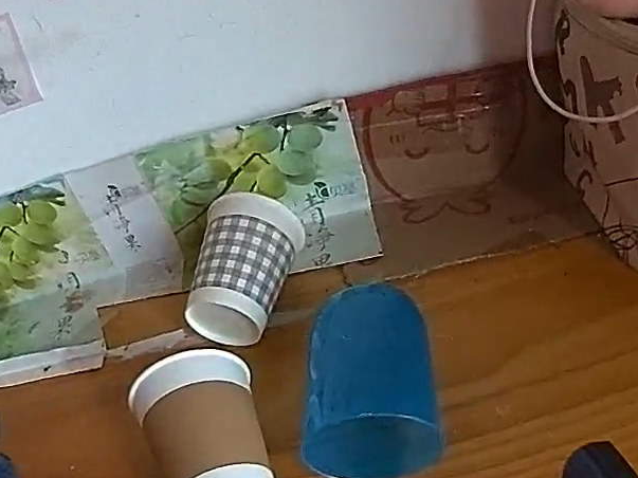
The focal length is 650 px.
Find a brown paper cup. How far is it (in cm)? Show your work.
Position in the image: (192, 400)
Edges: (155, 455), (259, 429)
Size in pixels = sqrt((259 - 155)**2 + (455 - 429)**2) = 107 px
Physical size ~ 5.6 cm
Depth = focal length * physical size / size in pixels = 650 * 5.6 / 107 = 34.0 cm
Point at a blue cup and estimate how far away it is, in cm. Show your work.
Position in the image: (363, 442)
Edges: (308, 383), (434, 383)
Size in pixels = 434 - 308 = 126 px
Physical size ~ 6.5 cm
Depth = focal length * physical size / size in pixels = 650 * 6.5 / 126 = 33.5 cm
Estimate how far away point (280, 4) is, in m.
0.40
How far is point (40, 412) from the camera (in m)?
0.44
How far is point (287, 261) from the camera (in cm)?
44.2
